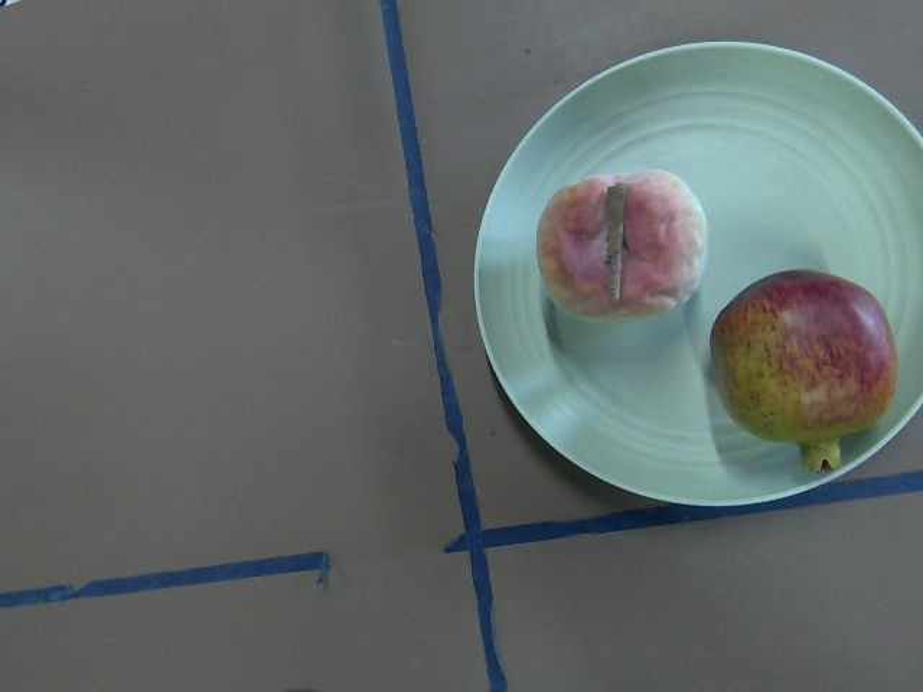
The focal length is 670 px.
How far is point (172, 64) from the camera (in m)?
0.434
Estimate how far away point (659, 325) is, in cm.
35.2
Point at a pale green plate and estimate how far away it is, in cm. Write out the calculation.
Pixel: (802, 165)
Edges: (698, 43), (698, 503)
Apparent span = 503 − 43 = 460 px
True span ≈ 22.7 cm
Distance = focal length × true span / apparent span = 670 × 22.7 / 460 = 33.1 cm
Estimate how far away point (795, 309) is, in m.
0.274
